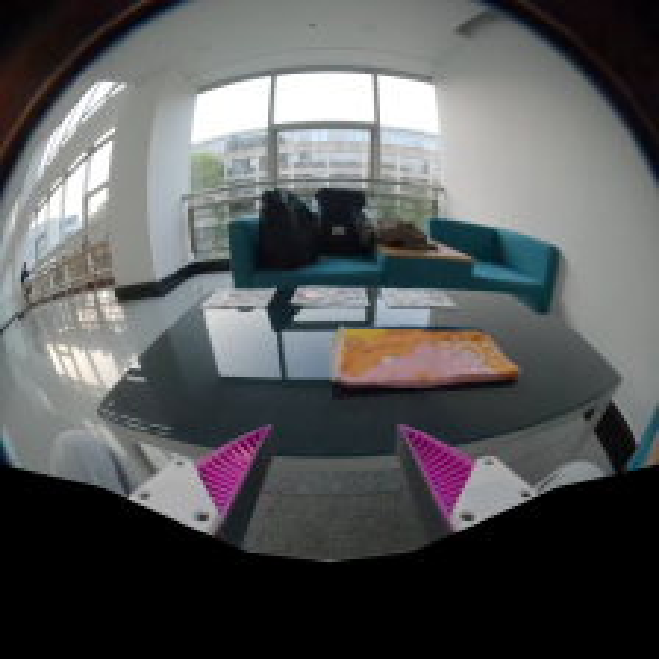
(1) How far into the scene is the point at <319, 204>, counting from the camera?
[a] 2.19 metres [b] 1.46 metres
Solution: [b] 1.46 metres
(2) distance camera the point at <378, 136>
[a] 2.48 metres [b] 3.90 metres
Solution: [a] 2.48 metres
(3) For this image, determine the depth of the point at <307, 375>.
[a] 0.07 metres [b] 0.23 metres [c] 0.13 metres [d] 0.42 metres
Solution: [d] 0.42 metres
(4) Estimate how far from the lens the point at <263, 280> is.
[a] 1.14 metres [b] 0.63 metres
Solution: [a] 1.14 metres
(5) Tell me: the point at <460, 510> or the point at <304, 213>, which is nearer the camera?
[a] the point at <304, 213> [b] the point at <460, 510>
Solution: [b] the point at <460, 510>
